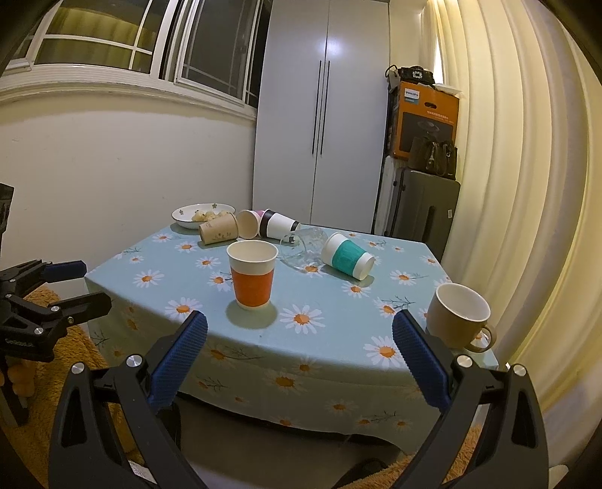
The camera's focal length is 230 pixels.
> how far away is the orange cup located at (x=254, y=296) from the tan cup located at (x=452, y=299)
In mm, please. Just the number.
318
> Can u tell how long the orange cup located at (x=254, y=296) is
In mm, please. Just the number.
103
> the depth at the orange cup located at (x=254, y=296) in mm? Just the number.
327
